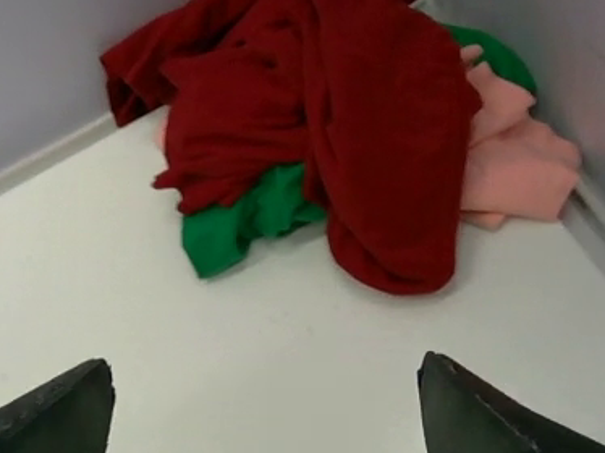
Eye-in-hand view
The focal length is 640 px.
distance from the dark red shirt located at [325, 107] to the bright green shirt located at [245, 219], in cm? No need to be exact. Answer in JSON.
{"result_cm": 12}
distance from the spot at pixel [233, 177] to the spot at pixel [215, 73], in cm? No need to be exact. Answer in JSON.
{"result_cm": 8}
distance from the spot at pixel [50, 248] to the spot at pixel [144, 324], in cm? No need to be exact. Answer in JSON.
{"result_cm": 13}
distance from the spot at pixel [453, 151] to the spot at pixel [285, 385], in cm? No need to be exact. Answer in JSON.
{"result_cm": 20}
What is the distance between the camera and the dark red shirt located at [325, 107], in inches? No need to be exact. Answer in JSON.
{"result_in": 17}
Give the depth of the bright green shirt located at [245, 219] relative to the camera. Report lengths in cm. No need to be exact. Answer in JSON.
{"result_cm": 49}
